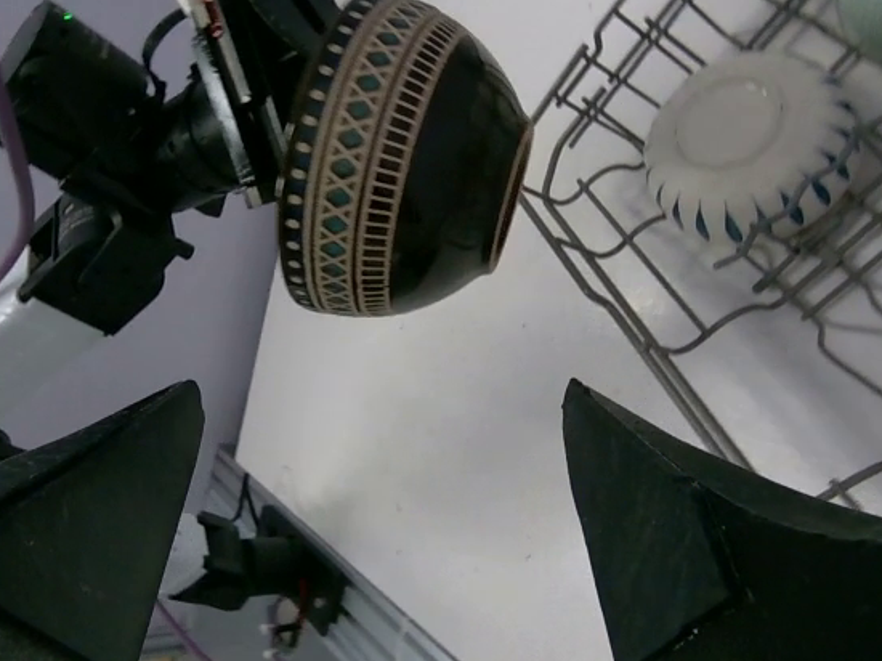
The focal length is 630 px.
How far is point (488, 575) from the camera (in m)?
0.505
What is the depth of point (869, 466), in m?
0.313
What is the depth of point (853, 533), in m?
0.063
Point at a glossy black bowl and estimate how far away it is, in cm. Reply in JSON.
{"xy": [409, 140], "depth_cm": 17.6}
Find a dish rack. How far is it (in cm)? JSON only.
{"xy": [608, 97], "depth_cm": 41.1}
